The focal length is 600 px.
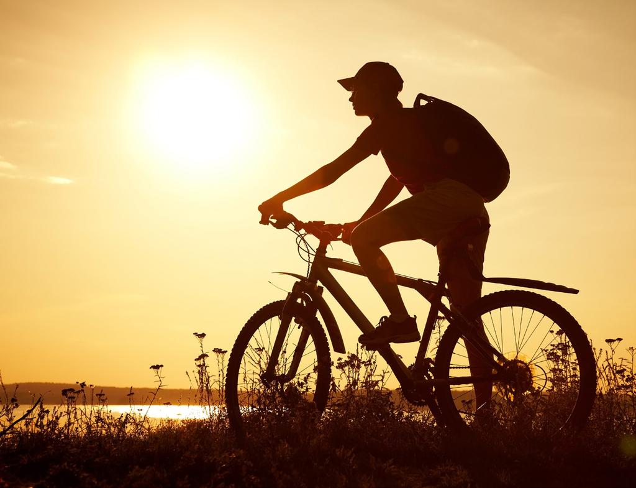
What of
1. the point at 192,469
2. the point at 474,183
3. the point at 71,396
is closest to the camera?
the point at 192,469

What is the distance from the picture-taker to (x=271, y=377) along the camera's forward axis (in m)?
5.50

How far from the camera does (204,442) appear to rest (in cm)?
478

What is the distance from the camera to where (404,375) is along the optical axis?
17.0 feet

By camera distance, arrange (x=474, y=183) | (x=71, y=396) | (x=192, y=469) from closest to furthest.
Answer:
(x=192, y=469) → (x=474, y=183) → (x=71, y=396)

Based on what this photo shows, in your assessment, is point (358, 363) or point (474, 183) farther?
point (358, 363)

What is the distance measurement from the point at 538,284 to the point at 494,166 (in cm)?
104

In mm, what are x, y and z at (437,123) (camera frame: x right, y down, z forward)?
(996, -1003, 4965)

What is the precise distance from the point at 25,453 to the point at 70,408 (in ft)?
3.78

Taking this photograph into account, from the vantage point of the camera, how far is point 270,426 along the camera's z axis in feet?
16.2

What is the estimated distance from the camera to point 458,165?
498 centimetres

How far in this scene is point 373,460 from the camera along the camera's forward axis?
4328 millimetres

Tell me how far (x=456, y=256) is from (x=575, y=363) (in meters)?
1.33

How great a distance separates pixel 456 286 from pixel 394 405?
1289 mm

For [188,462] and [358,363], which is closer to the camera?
[188,462]

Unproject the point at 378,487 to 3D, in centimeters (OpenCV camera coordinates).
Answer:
(40, 160, 394)

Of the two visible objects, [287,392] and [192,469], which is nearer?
[192,469]

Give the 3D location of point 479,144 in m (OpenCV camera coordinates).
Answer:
(1.33, -0.82, 4.91)

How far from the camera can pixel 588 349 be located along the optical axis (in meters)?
4.65

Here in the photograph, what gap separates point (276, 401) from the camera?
529 centimetres

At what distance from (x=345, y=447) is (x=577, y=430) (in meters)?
1.86

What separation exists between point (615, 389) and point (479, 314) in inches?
87.6

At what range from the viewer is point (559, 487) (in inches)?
161
